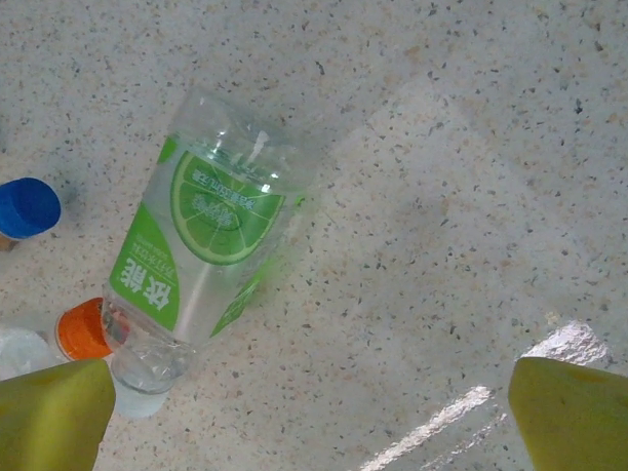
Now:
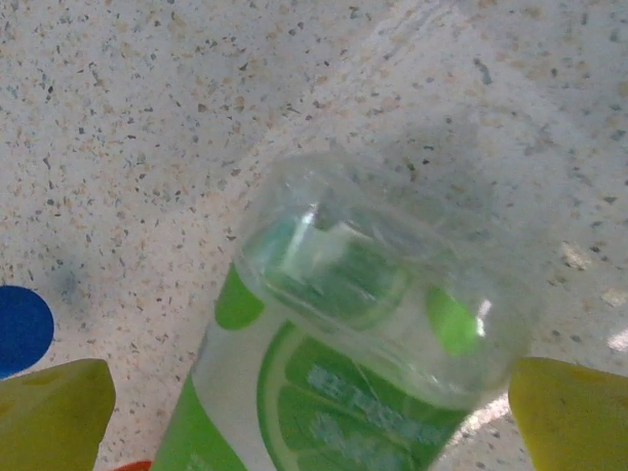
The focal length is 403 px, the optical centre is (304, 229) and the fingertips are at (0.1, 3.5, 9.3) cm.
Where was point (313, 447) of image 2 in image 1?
[193, 214]
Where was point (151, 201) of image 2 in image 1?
[132, 140]
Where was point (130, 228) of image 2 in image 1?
[117, 157]
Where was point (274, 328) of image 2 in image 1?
[180, 155]
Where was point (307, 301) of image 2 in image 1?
[195, 138]
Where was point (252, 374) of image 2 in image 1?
[169, 180]
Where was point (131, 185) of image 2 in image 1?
[122, 130]
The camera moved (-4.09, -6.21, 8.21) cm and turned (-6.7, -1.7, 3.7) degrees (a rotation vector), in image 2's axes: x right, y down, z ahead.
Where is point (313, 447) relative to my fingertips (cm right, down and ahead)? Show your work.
Same point in image 1: (193, 214)
Lens distortion: small
Corrected for the turn = (193, 214) rotated by (6.7, 1.7, -3.7) degrees = (202, 174)
Shift in y = 174 - 447 = -273 px
Pixels from centre = 174 - 229 = -55 px
Depth = (focal length * move down - pixels from centre * move ahead) / shift = (403 * (-6.21) - (-55) * 8.21) / (-273) = (-2502.63 - (-451.55)) / (-273) = -2051.08 / (-273) = 7.5 cm
Right of the camera = (x - centre x) * depth / focal length = (313 - 304) * 7.5 / 403 = 0.2 cm
Down from the camera = (y - centre y) * depth / focal length = (447 - 229) * 7.5 / 403 = 4.1 cm
From the fingertips = (right, down, depth) - fingertips = (0.2, 4.1, 7.5) - (0.1, 3.5, 9.3) = (0.1, 0.6, -1.8) cm
Between the fingers? yes
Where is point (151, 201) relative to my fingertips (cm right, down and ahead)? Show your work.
Same point in image 1: (132, 140)
Lens distortion: small
Corrected for the turn = (132, 140) rotated by (6.7, 1.7, -3.7) degrees = (134, 102)
Shift in y = 102 - 201 = -99 px
Pixels from centre = 102 - 229 = -127 px
Depth = (focal length * move down - pixels from centre * move ahead) / shift = (403 * (-6.21) - (-127) * 8.21) / (-99) = (-2502.63 - (-1042.67)) / (-99) = -1459.96 / (-99) = 14.7 cm
Right of the camera = (x - centre x) * depth / focal length = (151 - 304) * 14.7 / 403 = -5.6 cm
Down from the camera = (y - centre y) * depth / focal length = (201 - 229) * 14.7 / 403 = -1.0 cm
From the fingertips = (right, down, depth) - fingertips = (-5.6, -1.0, 14.7) - (0.1, 3.5, 9.3) = (-5.7, -4.5, 5.4) cm
Between the fingers? no
